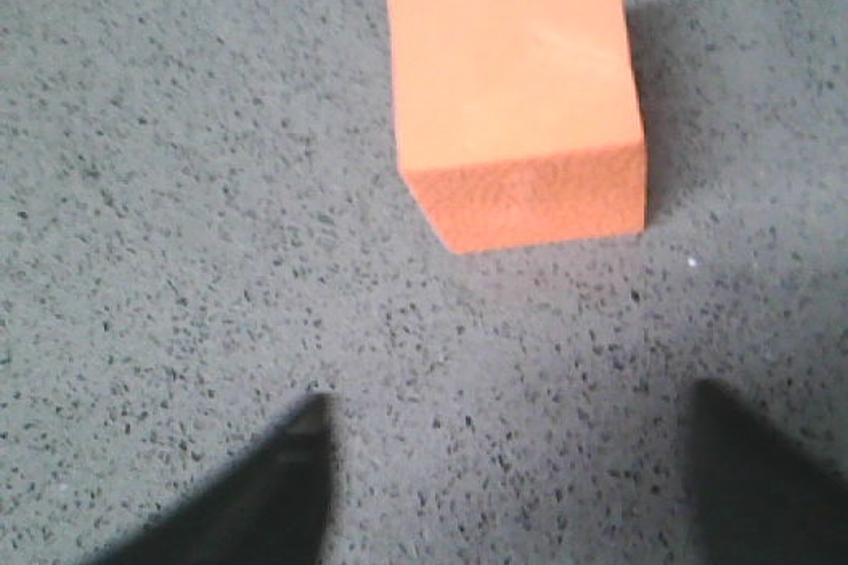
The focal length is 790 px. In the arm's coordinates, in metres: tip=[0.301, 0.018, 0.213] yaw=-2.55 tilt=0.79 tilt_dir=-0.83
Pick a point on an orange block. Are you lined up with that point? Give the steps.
Orange block: at (522, 145)
Spot straight below the gripper: (586, 507)
Offset right in the picture ≈ -0.006 m
Offset up in the picture ≈ 0.075 m
Picture right, in the arm's axes = (cos(yaw), sin(yaw)) = (cos(-2.55), sin(-2.55)) = (-0.830, -0.558)
Picture up, in the arm's axes = (-sin(yaw), cos(yaw)) = (0.558, -0.830)
Move = offset right × picture right + offset up × picture up = -0.006 × (-0.830, -0.558) + 0.075 × (0.558, -0.830) = (0.047, -0.059) m
Goal = tip + move = (0.301, 0.018) + (0.047, -0.059) = (0.348, -0.041) m
Length of the move = √(0.047² + (-0.059)²) = 0.075 m
Lined up (within 0.02 m)? 0.075 ≥ 0.02, so no
